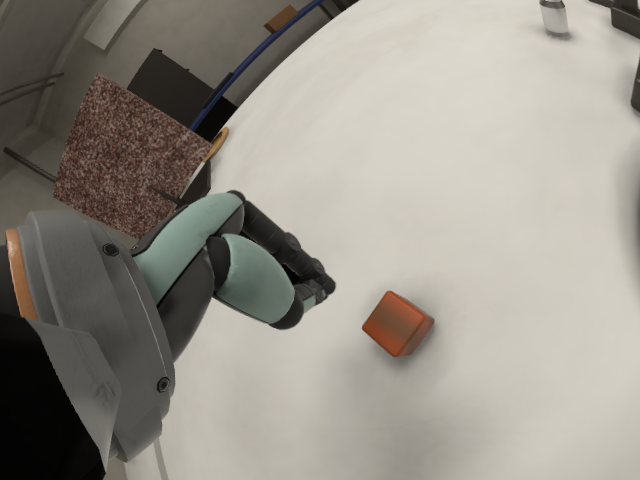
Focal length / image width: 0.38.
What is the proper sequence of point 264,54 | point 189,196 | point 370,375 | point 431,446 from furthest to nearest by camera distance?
1. point 264,54
2. point 189,196
3. point 370,375
4. point 431,446

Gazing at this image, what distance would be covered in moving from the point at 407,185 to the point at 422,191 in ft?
0.08

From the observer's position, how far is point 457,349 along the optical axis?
0.602 ft

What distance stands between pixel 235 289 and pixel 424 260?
21.5 cm

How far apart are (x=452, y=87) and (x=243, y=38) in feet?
12.73

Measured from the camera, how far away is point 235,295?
77 millimetres

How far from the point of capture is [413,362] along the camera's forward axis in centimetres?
20.5

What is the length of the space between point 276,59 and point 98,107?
11.505 ft

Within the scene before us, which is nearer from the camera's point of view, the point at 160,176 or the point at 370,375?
the point at 370,375

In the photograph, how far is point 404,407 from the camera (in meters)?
0.19

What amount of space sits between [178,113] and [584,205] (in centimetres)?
366.5

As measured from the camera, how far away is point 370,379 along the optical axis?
22.4 centimetres

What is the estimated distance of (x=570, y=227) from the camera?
144mm

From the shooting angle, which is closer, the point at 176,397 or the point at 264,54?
the point at 176,397

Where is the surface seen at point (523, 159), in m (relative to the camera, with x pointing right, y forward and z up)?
(0.228, 0.195, 0.090)

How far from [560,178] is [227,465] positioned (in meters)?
0.64

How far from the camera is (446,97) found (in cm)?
29.4

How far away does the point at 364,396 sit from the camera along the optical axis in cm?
21.9

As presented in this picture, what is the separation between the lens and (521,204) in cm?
18.7

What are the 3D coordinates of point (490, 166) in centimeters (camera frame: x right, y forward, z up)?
(19.4, 22.2, 8.4)

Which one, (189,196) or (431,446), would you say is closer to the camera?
(431,446)

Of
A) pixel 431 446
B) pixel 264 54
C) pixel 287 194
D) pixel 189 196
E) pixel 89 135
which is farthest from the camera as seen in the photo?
pixel 264 54

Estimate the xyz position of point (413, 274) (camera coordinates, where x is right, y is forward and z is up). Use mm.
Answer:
(98, 242, -36)
